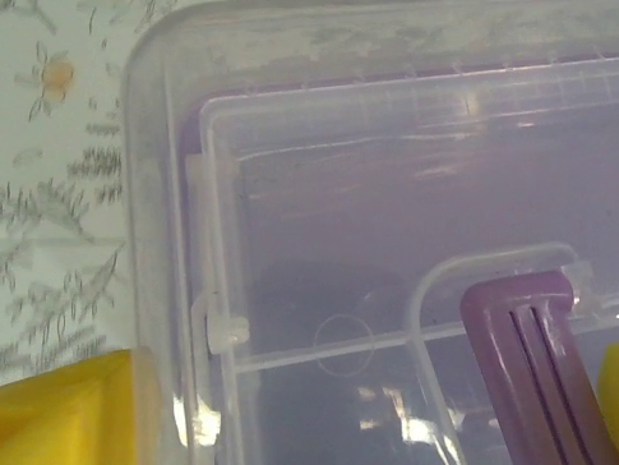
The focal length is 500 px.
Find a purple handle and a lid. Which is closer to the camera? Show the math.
Purple handle: pixel (543, 396), depth ≈ 9.4 cm
Lid: pixel (350, 159), depth ≈ 21.7 cm
Comparison: 9.4 < 21.7
Closer to the camera: purple handle
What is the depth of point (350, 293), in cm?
20.4
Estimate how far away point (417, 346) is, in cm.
20.2
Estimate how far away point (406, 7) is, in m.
0.25
